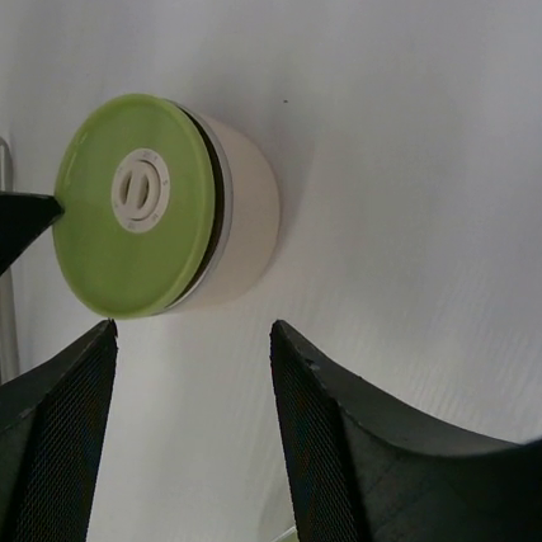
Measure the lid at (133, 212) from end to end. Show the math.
Physical span: about 11.2 cm
Edges: (130, 316), (138, 94)
Span in pixels = sqrt((138 - 130)^2 + (316 - 94)^2) = 222 px
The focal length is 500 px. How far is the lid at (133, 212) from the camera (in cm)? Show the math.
Distance = focal length * physical span / span in pixels = 500 * 11.2 / 222 = 25.2 cm
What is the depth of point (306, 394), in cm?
10.1
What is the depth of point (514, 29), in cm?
22.3
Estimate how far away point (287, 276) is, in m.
0.284
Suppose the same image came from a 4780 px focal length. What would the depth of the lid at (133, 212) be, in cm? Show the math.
Distance = focal length * physical span / span in pixels = 4780 * 11.2 / 222 = 241.2 cm
